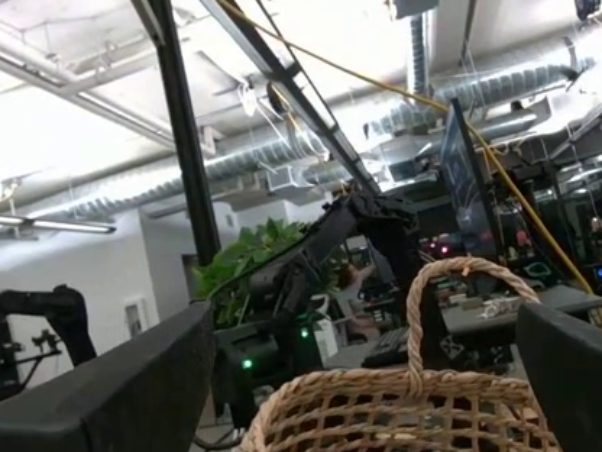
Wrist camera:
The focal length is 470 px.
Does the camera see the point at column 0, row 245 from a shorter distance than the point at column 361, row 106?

nope

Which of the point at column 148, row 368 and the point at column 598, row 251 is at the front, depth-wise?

point at column 148, row 368

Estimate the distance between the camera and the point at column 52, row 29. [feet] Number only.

10.7

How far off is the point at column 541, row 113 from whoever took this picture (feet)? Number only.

17.2

